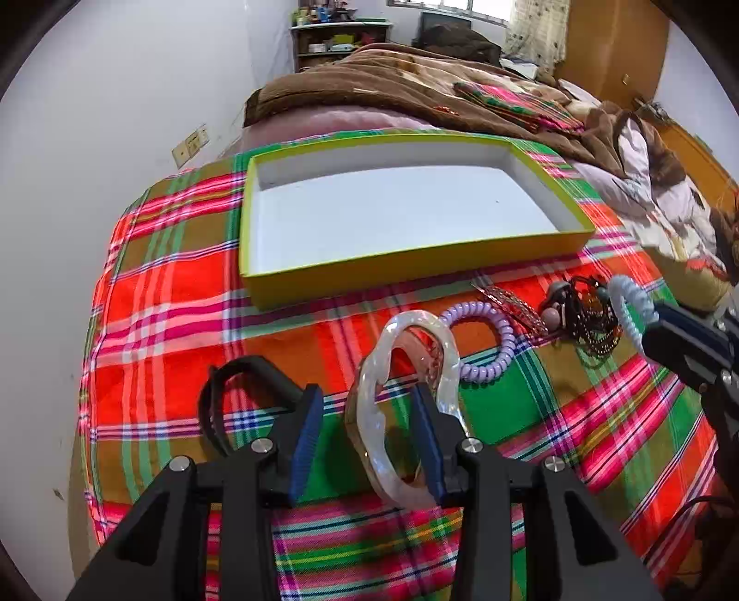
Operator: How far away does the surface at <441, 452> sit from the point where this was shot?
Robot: around 7.4 cm
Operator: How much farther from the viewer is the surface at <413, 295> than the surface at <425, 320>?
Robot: around 4.2 cm
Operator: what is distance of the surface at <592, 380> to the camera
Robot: around 14.4 cm
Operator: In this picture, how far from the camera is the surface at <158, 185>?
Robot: around 25.0 cm
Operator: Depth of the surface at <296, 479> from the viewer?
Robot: around 7.0 cm
